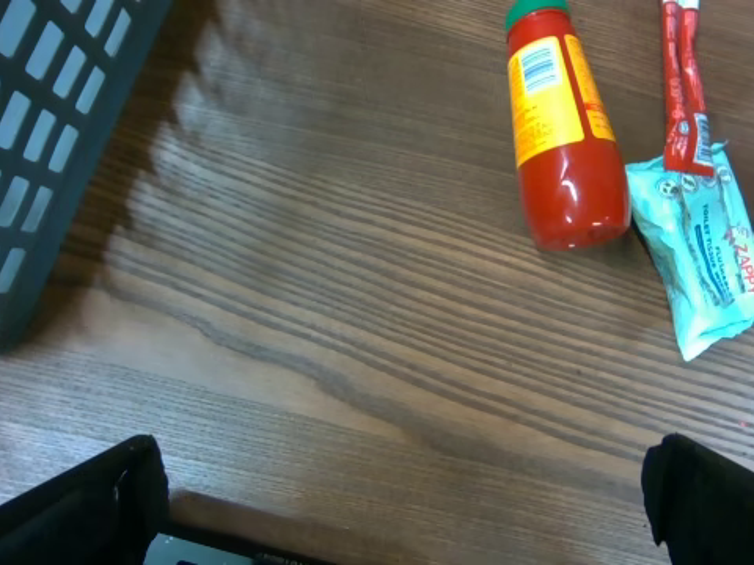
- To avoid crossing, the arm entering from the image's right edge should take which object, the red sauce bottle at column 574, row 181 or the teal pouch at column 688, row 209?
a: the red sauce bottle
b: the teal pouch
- b
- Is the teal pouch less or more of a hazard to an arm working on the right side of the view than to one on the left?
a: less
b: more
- b
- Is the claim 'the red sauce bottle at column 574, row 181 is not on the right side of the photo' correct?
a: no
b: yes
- a
